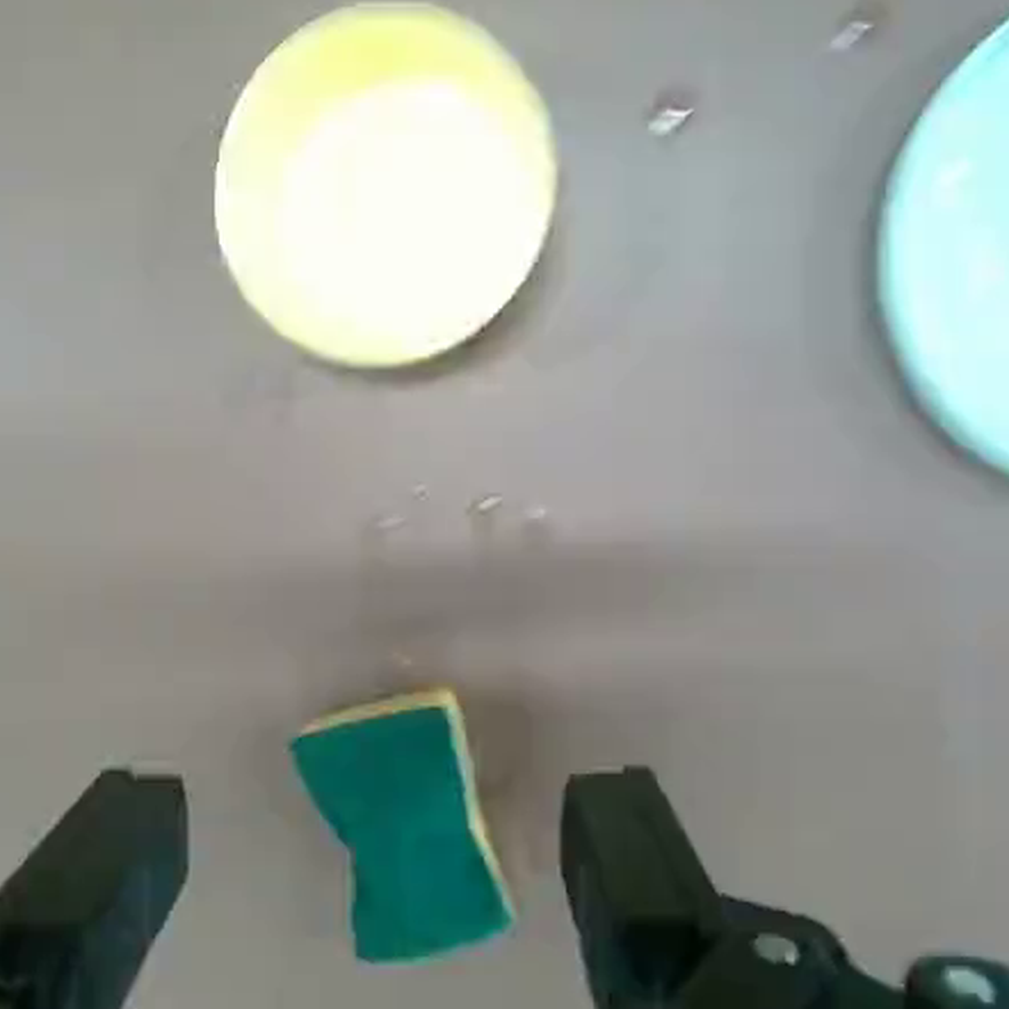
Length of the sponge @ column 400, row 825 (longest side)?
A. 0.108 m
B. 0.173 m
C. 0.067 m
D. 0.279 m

A.

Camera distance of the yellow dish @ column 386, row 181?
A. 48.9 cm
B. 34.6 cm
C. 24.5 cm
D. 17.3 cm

B.

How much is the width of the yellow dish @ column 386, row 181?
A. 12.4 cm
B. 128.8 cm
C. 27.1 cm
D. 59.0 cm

A.

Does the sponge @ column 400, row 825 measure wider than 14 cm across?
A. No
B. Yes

A.

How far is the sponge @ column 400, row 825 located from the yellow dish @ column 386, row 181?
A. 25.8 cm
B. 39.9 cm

A.

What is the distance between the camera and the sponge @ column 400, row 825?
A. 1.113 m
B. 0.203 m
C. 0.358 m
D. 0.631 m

C.

